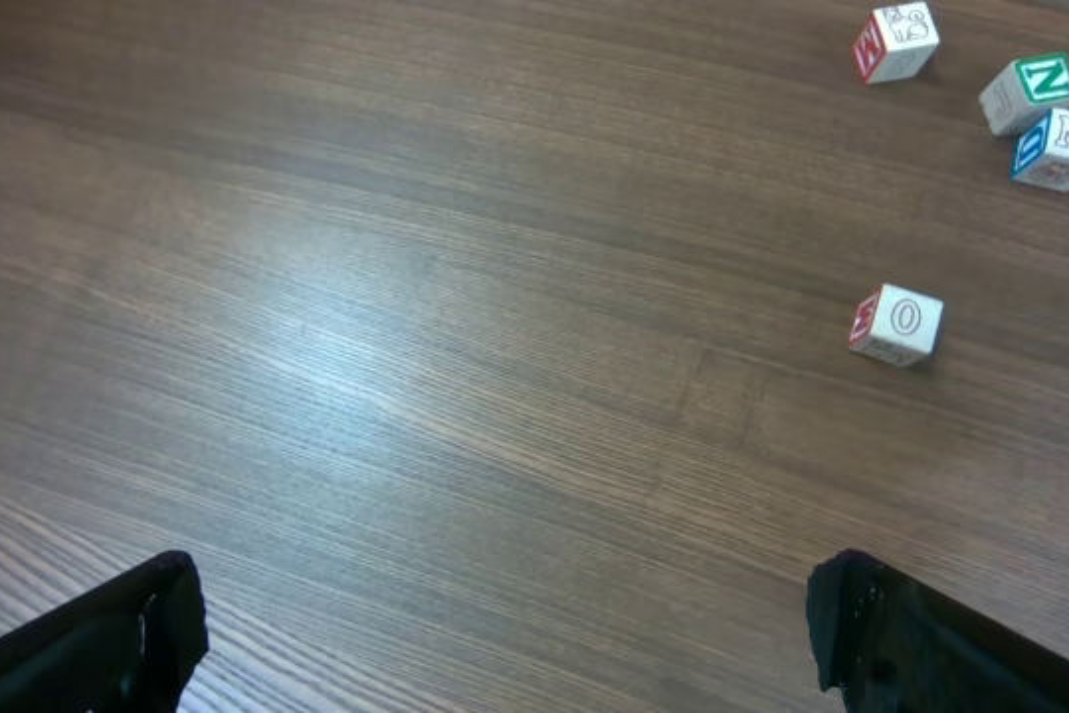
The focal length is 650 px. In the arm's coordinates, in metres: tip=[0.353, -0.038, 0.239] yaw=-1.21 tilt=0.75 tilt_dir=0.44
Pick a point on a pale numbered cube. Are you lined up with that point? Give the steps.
Pale numbered cube: at (1064, 145)
Going straight down, the gripper lands at: (551, 563)
Gap right in the picture ≈ 0.288 m
Gap up in the picture ≈ 0.222 m
Picture right, in the arm's axes = (cos(yaw), sin(yaw)) = (cos(-1.21), sin(-1.21)) = (0.353, -0.936)
Picture up, in the arm's axes = (-sin(yaw), cos(yaw)) = (0.936, 0.353)
Move = gap right × picture right + gap up × picture up = 0.288 × (0.353, -0.936) + 0.222 × (0.936, 0.353) = (0.309, -0.191) m
New position = tip + move = (0.353, -0.038) + (0.309, -0.191) = (0.662, -0.229) m
Length of the move = √(0.309² + (-0.191)²) = 0.363 m
Lined up (within 0.02 m)? 0.363 ≥ 0.02, so no
